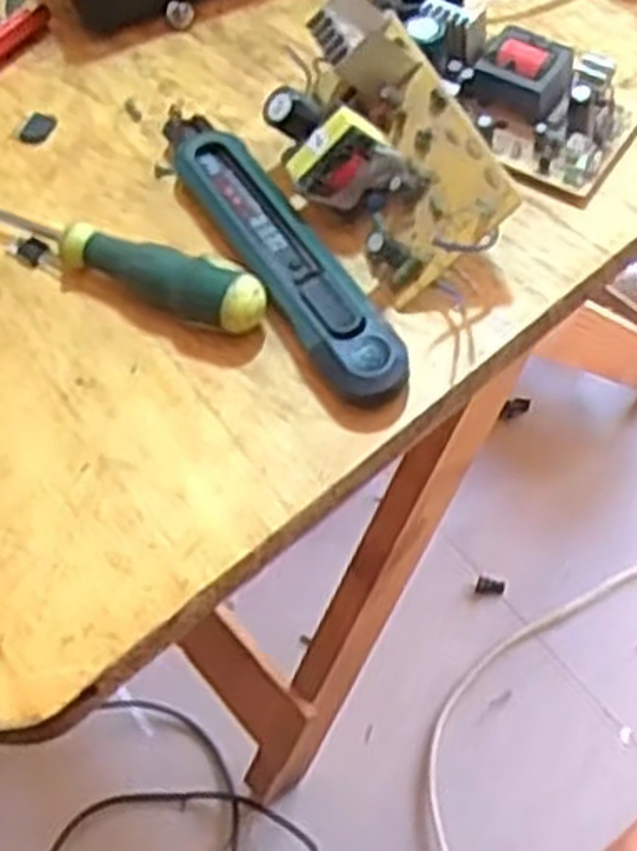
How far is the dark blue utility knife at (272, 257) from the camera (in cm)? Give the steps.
Opposite edges: (171, 114), (393, 400)
Real size across the view: about 13.9 cm
Size in the image = sqrt((393 - 171)^2 + (400 - 114)^2) = 362 px
Focal length: about 1100 px
Depth = focal length * real size / size in the image = 1100 * 13.9 / 362 = 42.2 cm
